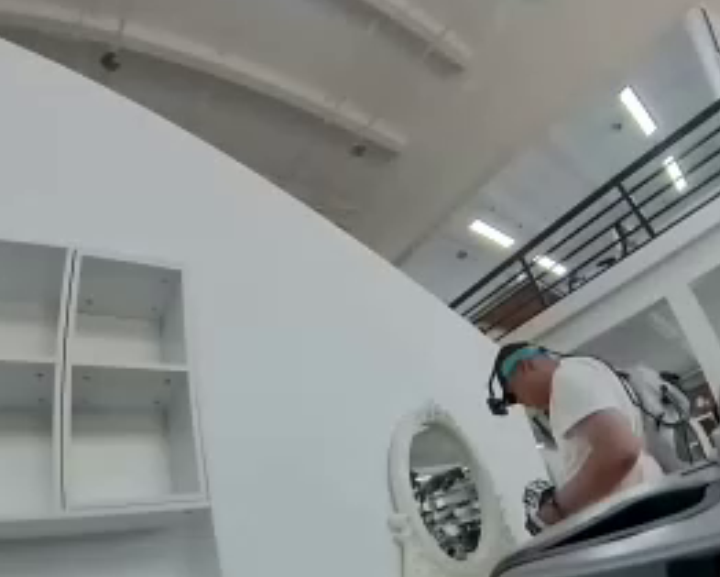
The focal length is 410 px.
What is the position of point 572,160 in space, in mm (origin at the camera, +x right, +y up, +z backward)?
(2953, 1916, -5697)

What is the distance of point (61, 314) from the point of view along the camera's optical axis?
32.44 inches

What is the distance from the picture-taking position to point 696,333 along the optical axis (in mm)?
3104

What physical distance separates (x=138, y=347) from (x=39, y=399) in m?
0.342

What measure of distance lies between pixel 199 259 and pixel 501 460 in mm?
1662

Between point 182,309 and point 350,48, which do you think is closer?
point 182,309

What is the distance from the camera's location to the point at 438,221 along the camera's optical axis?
602.1cm

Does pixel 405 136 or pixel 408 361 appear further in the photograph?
pixel 405 136

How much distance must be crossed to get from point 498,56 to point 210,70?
3.462 m

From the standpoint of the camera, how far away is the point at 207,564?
72.6 centimetres

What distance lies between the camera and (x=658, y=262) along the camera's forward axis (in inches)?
139.77

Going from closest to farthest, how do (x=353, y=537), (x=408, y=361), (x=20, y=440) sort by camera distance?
(x=20, y=440), (x=353, y=537), (x=408, y=361)

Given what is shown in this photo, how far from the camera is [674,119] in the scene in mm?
5390

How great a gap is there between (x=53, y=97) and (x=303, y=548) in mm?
2127

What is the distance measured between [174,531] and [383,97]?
18.790 feet

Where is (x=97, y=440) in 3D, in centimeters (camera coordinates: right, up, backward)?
(-67.3, -35.2, -89.5)

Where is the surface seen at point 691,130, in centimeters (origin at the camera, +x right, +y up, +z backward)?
(387.4, 212.5, -435.1)

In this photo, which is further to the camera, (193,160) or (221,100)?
(221,100)

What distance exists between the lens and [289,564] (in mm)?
971

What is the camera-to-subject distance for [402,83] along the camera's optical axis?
18.033 ft

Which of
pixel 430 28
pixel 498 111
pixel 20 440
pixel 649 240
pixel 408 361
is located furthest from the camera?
pixel 498 111

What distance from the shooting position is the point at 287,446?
123.3 centimetres

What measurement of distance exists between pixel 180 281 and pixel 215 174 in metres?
1.003
